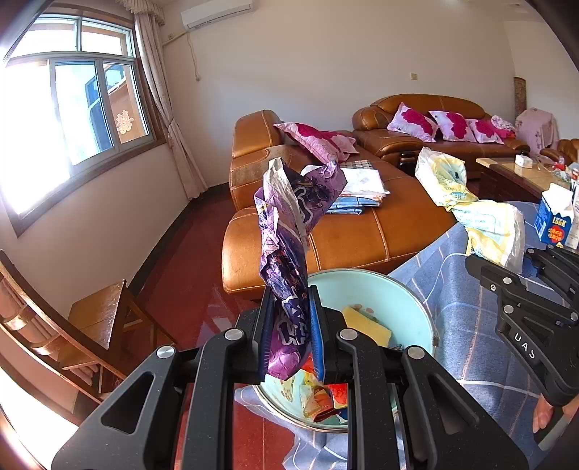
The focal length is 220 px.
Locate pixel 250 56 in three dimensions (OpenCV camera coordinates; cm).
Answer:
(-42.6, -196.8, 180.2)

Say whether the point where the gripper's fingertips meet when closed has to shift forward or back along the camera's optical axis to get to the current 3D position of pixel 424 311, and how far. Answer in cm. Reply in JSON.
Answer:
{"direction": "forward", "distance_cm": 8.4}

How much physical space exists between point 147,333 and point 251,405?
0.876 m

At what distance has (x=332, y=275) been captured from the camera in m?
0.313

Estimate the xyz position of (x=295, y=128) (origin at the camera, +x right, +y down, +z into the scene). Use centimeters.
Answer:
(3.7, -68.0, 127.7)

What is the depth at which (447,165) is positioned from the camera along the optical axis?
15.2cm

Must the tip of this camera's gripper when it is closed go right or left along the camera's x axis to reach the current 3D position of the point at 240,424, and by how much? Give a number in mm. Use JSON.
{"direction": "left", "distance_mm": 183}

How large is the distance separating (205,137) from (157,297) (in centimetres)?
182.5

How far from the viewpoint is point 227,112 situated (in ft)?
6.993

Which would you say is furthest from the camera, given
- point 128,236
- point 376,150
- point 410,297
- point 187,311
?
point 376,150

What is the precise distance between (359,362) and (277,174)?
0.367 ft

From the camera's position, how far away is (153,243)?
1625mm

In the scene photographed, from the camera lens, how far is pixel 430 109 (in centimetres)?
179.2

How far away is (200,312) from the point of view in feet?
3.672

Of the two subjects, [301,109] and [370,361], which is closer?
[370,361]

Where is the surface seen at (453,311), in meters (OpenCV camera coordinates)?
(0.185, 0.084, 0.194)

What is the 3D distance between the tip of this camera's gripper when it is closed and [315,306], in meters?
0.036

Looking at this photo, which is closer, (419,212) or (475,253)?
(475,253)

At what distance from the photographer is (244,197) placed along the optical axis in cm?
111.3

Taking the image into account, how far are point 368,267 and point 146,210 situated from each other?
1.727m

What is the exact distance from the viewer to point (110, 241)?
113.7 cm

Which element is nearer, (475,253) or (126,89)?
(475,253)

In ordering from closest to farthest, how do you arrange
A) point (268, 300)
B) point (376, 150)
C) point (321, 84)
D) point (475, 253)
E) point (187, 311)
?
point (268, 300) → point (475, 253) → point (187, 311) → point (376, 150) → point (321, 84)

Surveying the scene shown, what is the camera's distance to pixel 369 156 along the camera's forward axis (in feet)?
5.062

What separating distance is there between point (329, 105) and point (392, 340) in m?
2.486

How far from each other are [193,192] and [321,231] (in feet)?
6.469

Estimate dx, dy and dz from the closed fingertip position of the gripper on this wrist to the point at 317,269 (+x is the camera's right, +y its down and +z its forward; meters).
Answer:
(0.094, 0.072, 0.623)
